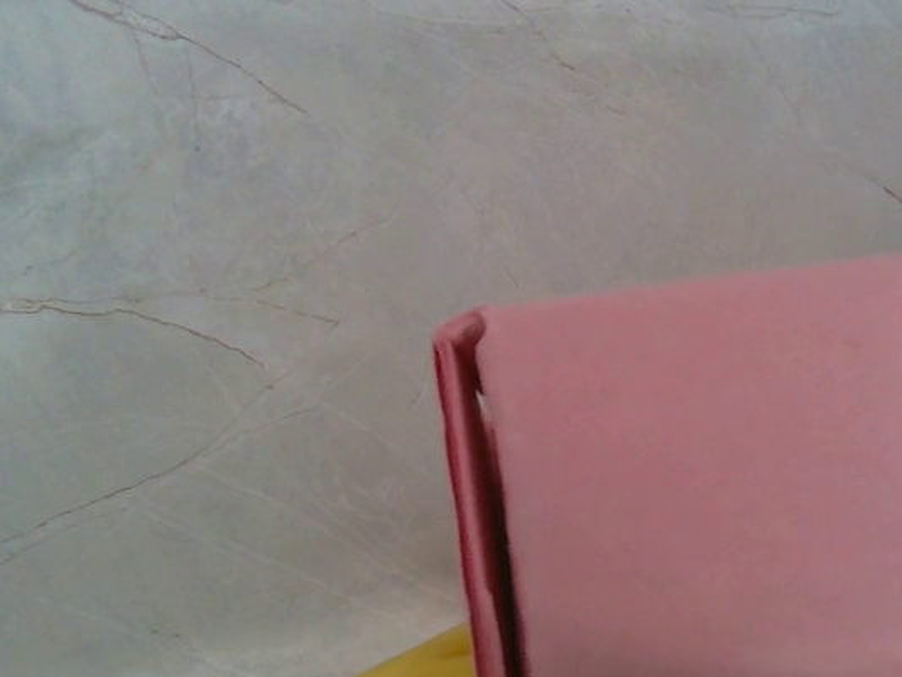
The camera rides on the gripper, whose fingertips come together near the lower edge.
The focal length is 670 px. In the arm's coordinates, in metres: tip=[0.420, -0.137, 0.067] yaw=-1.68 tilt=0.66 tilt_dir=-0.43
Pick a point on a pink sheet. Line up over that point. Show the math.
Pink sheet: at (771, 539)
Where the gripper would land: (483, 613)
Error right in the picture ≈ 0.002 m
Error up in the picture ≈ 0.018 m
Picture right, in the arm's axes = (cos(yaw), sin(yaw)) = (cos(-1.68), sin(-1.68)) = (-0.109, -0.994)
Picture up, in the arm's axes = (-sin(yaw), cos(yaw)) = (0.994, -0.109)
Move = error right × picture right + error up × picture up = 0.002 × (-0.109, -0.994) + 0.018 × (0.994, -0.109) = (0.018, -0.004) m
Target = tip + move = (0.420, -0.137) + (0.018, -0.004) = (0.438, -0.141) m
Distance to move = √(0.018² + (-0.004)²) = 0.018 m
Lined up to begin with (within 0.02 m)? 0.018 < 0.02, so yes
